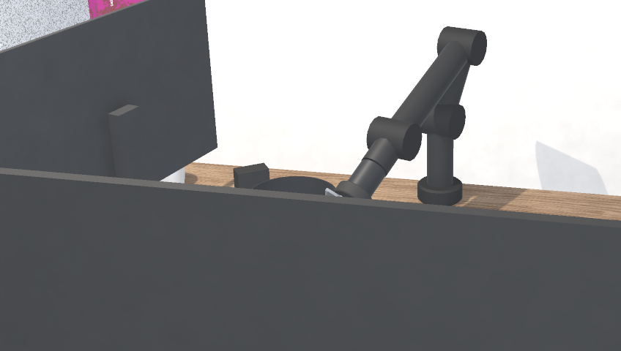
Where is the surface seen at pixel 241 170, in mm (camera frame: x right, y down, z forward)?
(-137, -9, 2014)

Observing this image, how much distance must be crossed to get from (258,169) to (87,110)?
1.310 feet

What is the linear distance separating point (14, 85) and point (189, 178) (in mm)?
673

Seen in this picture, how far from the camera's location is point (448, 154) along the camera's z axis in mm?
2013

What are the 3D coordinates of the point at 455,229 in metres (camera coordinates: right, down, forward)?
(0.180, 0.068, 1.270)

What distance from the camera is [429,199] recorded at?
2.04m

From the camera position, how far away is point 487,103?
2286 mm

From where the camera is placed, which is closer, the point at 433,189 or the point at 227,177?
the point at 433,189

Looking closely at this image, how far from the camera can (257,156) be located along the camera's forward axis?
251.2 cm

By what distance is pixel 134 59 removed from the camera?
1.83m

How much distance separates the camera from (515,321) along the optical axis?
1.30 metres

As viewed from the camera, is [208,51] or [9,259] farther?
[208,51]

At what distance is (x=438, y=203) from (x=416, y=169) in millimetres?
376

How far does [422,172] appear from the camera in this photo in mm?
2400

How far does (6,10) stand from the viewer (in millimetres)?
3061

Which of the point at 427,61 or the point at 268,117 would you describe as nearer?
the point at 427,61

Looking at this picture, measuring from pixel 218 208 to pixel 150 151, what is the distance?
0.59 meters
